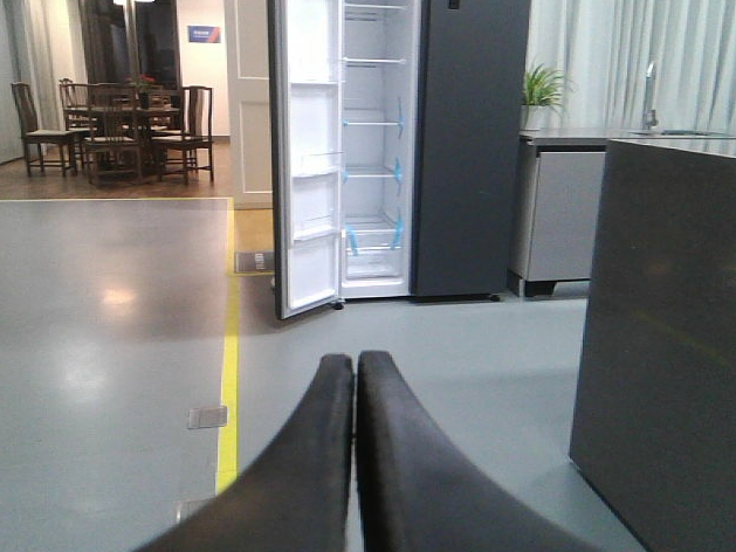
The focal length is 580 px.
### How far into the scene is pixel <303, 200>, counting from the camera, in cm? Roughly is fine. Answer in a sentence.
Pixel <303, 200> lies at roughly 240 cm from the camera.

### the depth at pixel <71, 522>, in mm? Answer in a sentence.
From where the picture was taken, pixel <71, 522> is about 1400 mm away.

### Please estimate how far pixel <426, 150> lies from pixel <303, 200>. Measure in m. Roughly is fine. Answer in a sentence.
The estimated distance from pixel <303, 200> to pixel <426, 150> is 0.62 m.

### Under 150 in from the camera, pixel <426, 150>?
Yes.

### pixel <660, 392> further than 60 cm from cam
Yes.

